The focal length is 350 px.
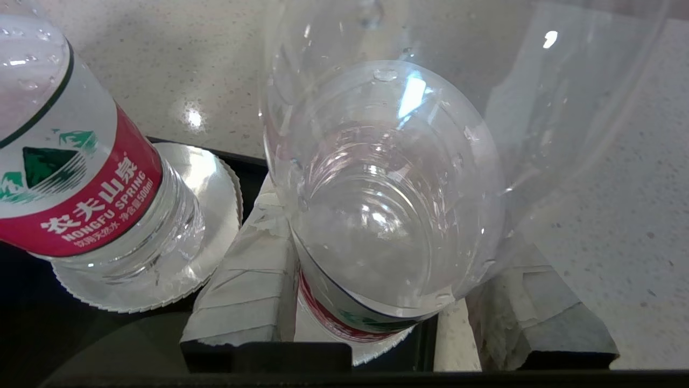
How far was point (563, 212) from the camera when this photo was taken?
0.692 feet

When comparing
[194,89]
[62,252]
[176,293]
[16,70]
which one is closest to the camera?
[16,70]

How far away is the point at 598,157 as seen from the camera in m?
0.232

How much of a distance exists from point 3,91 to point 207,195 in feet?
0.346

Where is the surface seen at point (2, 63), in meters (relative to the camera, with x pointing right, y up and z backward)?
(-0.093, 0.035, -0.092)

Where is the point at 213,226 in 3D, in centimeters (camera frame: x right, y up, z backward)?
(-6.9, -1.7, -17.9)

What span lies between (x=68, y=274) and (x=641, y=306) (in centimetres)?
29.9

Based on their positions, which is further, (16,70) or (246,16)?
(246,16)

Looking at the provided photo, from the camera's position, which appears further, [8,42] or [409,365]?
[409,365]

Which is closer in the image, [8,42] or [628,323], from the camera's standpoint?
[8,42]

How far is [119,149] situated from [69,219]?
28 millimetres

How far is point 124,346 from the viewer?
0.152 m

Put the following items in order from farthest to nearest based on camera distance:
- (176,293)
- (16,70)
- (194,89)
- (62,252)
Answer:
(194,89) → (176,293) → (62,252) → (16,70)

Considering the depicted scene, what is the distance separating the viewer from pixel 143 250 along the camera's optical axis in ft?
0.489

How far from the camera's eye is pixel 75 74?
3.97 inches

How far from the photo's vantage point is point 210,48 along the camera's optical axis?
0.265 m

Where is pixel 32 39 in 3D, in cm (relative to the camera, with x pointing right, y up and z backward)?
(-9.0, 4.4, -9.8)

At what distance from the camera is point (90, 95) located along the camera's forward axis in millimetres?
106

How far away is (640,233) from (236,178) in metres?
0.242

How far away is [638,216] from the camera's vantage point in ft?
0.684

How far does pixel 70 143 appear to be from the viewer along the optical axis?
3.96 inches

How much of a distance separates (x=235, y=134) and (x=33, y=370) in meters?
0.156

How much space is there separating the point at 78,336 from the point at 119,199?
0.293ft
